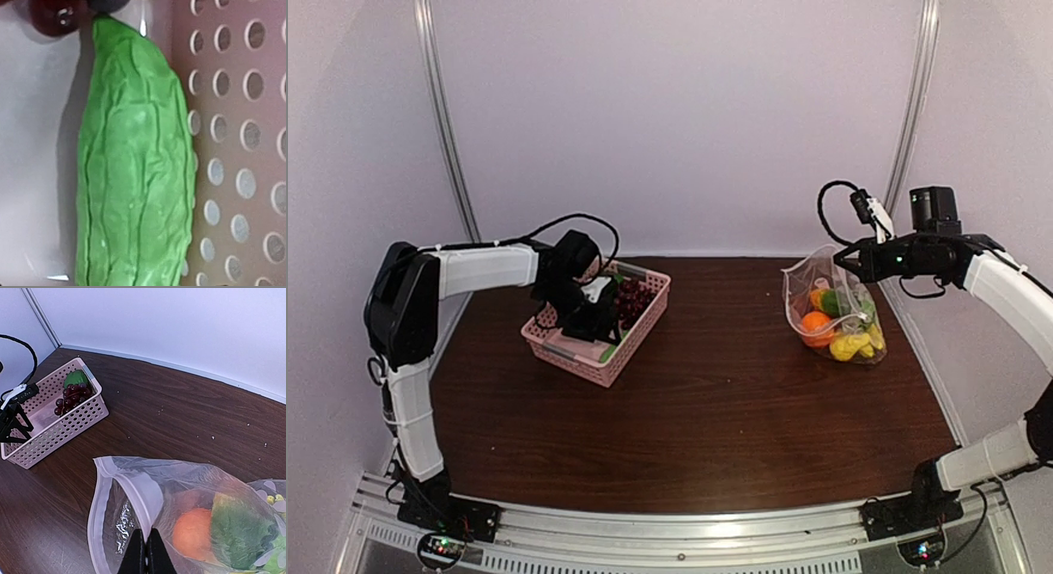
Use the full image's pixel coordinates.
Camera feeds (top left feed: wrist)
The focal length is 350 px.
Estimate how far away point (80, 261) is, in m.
0.117
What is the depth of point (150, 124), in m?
0.106
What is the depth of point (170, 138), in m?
0.108
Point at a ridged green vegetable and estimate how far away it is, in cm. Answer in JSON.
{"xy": [133, 186], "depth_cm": 10.4}
